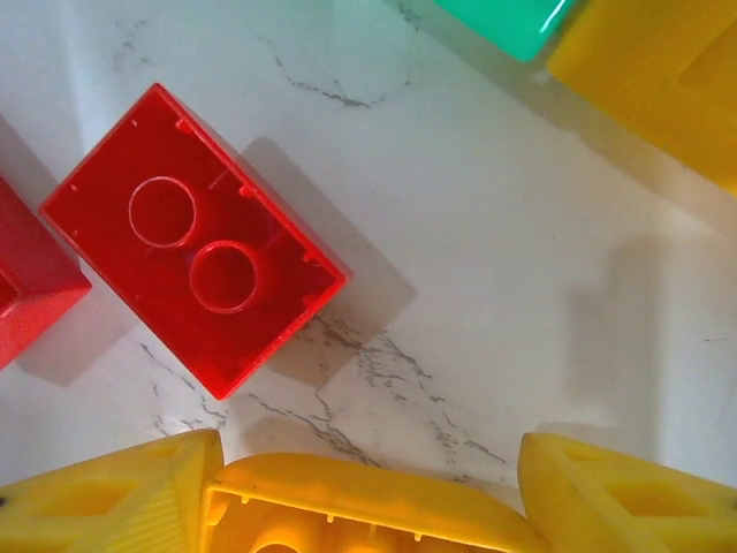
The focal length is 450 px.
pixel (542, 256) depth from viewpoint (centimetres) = 10
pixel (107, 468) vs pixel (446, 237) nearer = pixel (107, 468)
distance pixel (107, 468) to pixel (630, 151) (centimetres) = 12
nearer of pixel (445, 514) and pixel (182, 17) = pixel (445, 514)
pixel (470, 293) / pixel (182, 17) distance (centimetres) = 9
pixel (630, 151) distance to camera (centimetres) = 10
